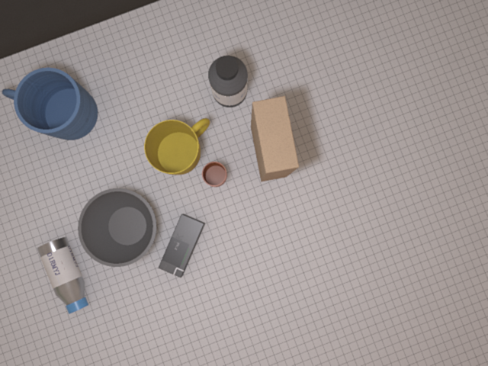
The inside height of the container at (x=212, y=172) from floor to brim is 39 mm.
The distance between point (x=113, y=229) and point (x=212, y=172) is 178 mm.
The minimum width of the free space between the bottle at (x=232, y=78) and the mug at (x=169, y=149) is 35 mm.
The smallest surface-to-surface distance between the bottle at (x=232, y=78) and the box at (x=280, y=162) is 40 mm.
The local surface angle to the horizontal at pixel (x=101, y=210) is 64 degrees.
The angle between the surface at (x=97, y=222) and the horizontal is 64 degrees.
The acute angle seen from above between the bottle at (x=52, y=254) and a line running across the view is 66 degrees.
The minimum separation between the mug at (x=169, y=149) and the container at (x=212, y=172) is 13 mm.
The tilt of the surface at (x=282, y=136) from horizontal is 0 degrees.
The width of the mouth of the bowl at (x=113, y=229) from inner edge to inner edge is 103 mm.
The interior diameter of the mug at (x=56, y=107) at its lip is 83 mm.
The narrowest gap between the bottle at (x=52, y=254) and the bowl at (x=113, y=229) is 37 mm.
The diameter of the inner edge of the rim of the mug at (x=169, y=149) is 74 mm.
